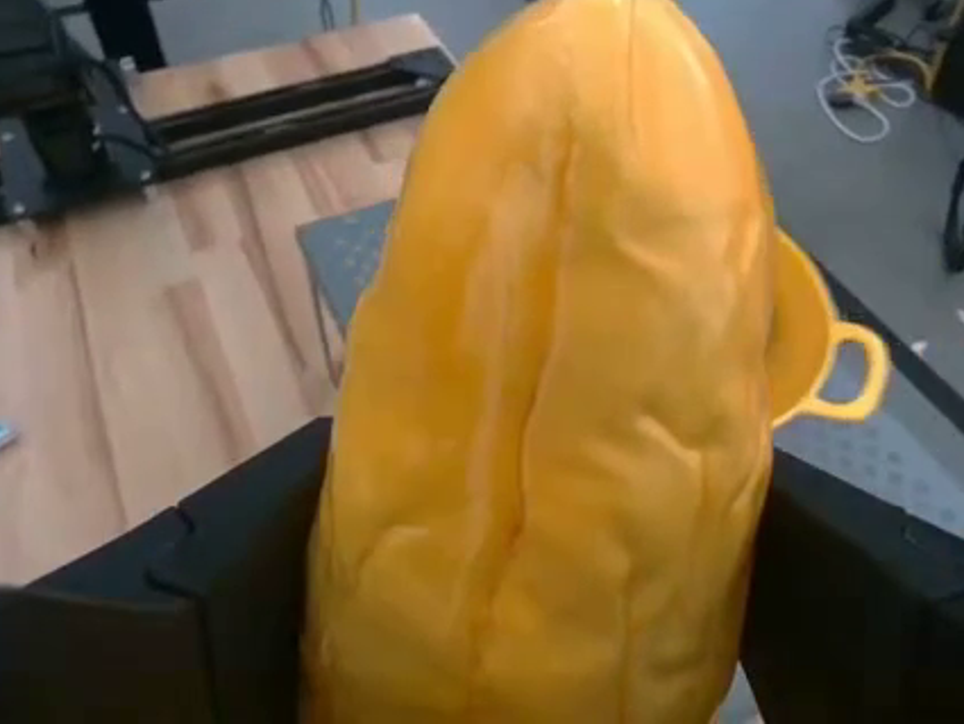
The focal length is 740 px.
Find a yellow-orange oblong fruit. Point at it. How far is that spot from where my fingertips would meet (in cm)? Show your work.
Where the fingertips would meet: pixel (530, 446), depth ≈ 10.9 cm
Yellow-orange oblong fruit: pixel (552, 452), depth ≈ 6.6 cm
Ahead = object depth - fingertip depth = 6.6 - 10.9 = -4.3 cm
Right of the fingertips ≈ -0.2 cm
Down from the fingertips ≈ -0.7 cm
Distance = sqrt(ahead^2 + right^2 + down^2) = sqrt((-4.3)^2 + (-0.2)^2 + (-0.7)^2) = 4.4 cm
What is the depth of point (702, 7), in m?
2.626
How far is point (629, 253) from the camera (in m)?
0.066
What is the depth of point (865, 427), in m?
0.362
